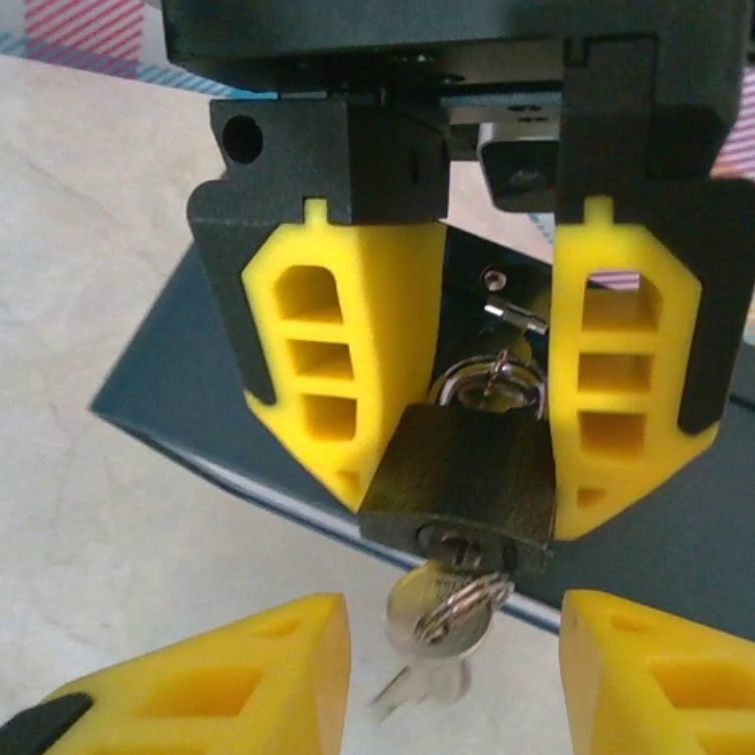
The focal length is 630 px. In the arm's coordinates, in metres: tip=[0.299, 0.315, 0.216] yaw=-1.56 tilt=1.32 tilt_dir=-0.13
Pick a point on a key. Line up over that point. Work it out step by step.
Key: at (445, 609)
Spot straight below the gripper: (422, 658)
Gap right in the picture ≈ 0.002 m
Gap up in the picture ≈ 0.007 m
Picture right, in the arm's axes = (cos(yaw), sin(yaw)) = (cos(-1.56), sin(-1.56)) = (0.011, -1.000)
Picture up, in the arm's axes = (-sin(yaw), cos(yaw)) = (1.000, 0.011)
Move = gap right × picture right + gap up × picture up = 0.002 × (0.011, -1.000) + 0.007 × (1.000, 0.011) = (0.007, -0.002) m
Goal = tip + move = (0.299, 0.315) + (0.007, -0.002) = (0.306, 0.313) m
Length of the move = √(0.007² + (-0.002)²) = 0.007 m
Lined up already (within 0.02 m)? 0.007 < 0.02, so yes
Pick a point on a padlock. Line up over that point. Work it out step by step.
Padlock: at (466, 467)
Spot straight below the gripper: (422, 658)
Gap right in the picture ≈ -0.002 m
Gap up in the picture ≈ 0.024 m
Picture right, in the arm's axes = (cos(yaw), sin(yaw)) = (cos(-1.56), sin(-1.56)) = (0.011, -1.000)
Picture up, in the arm's axes = (-sin(yaw), cos(yaw)) = (1.000, 0.011)
Move = gap right × picture right + gap up × picture up = -0.002 × (0.011, -1.000) + 0.024 × (1.000, 0.011) = (0.024, 0.002) m
Goal = tip + move = (0.299, 0.315) + (0.024, 0.002) = (0.323, 0.317) m
Length of the move = √(0.024² + 0.002²) = 0.024 m
Lined up already (within 0.02 m)? 0.024 ≥ 0.02, so no
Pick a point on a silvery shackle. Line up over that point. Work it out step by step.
Silvery shackle: at (490, 383)
Spot straight below the gripper: (422, 658)
Gap right in the picture ≈ 0.006 m
Gap up in the picture ≈ 0.051 m
Picture right, in the arm's axes = (cos(yaw), sin(yaw)) = (cos(-1.56), sin(-1.56)) = (0.011, -1.000)
Picture up, in the arm's axes = (-sin(yaw), cos(yaw)) = (1.000, 0.011)
Move = gap right × picture right + gap up × picture up = 0.006 × (0.011, -1.000) + 0.051 × (1.000, 0.011) = (0.051, -0.005) m
Goal = tip + move = (0.299, 0.315) + (0.051, -0.005) = (0.350, 0.310) m
Length of the move = √(0.051² + (-0.005)²) = 0.051 m
Lined up already (within 0.02 m)? 0.051 ≥ 0.02, so no
